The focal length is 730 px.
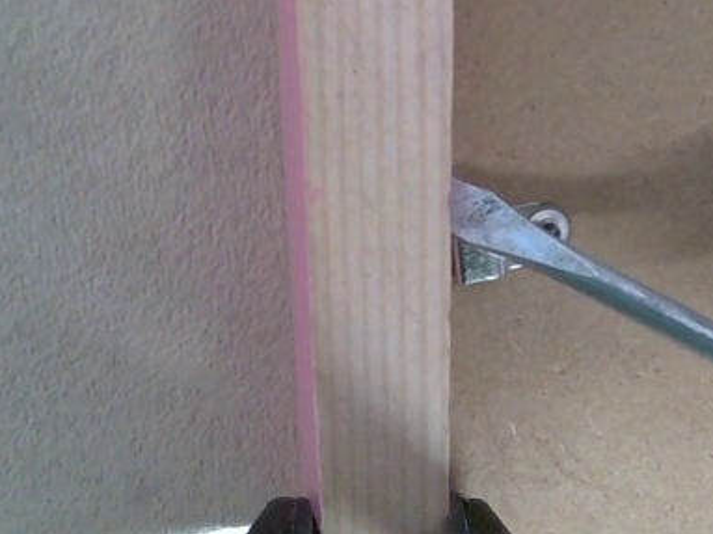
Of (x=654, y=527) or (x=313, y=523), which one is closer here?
(x=313, y=523)

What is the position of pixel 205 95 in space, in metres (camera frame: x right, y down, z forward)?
(-0.018, -0.020, 0.086)

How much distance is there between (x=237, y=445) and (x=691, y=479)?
0.065 meters

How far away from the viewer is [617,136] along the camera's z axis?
0.284ft

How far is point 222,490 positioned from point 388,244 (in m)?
0.047

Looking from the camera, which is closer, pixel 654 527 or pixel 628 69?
pixel 628 69

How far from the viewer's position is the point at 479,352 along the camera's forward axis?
0.092m

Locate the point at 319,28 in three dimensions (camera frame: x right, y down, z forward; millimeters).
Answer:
(-3, -22, 68)

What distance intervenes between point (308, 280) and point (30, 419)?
0.142ft

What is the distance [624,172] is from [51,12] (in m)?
0.069

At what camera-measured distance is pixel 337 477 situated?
78 millimetres

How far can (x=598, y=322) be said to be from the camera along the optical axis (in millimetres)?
94

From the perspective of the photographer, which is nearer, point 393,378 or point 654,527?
point 393,378

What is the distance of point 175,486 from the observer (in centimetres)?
9.7

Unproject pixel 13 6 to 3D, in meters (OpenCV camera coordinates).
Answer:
(-0.037, -0.028, 0.080)

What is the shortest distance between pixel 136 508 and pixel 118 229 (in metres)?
0.038

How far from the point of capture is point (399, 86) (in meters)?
0.069

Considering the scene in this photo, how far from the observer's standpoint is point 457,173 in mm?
87

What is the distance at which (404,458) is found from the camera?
7.8 cm

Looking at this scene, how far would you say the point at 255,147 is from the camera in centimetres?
8.8

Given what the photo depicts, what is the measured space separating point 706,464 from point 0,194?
0.101 m
